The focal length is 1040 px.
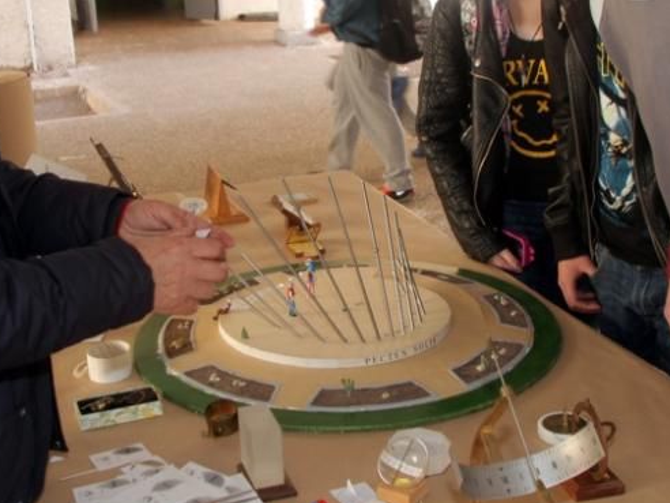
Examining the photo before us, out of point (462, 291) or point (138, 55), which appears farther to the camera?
point (138, 55)

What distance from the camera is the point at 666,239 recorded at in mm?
1628

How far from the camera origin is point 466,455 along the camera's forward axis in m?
1.37

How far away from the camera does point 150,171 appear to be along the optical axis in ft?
18.7

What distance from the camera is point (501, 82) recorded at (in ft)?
6.81

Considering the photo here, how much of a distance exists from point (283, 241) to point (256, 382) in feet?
2.43

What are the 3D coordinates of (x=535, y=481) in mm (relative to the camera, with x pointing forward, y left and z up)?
(1124, -213, -244)

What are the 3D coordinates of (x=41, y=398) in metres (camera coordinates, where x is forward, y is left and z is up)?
(1.24, 0.35, -0.18)

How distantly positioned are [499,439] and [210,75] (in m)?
7.66

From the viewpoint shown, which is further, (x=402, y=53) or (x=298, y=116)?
(x=298, y=116)

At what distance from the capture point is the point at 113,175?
2207 mm

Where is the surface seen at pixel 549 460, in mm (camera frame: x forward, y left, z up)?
(1150, -233, -226)

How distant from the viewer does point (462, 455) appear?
4.49 ft

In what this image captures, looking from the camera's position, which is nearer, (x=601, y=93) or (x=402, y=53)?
(x=601, y=93)

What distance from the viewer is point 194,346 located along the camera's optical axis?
5.62ft

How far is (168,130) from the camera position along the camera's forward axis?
6.69 metres

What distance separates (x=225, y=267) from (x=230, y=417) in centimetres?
23

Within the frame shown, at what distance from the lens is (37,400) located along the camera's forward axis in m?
1.23

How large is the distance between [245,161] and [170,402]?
4.37 meters

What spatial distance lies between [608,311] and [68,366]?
958mm

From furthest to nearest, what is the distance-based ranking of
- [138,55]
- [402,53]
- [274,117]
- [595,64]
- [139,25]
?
[139,25]
[138,55]
[274,117]
[402,53]
[595,64]

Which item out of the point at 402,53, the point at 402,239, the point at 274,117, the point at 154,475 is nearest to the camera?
the point at 154,475

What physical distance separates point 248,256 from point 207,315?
0.32 m
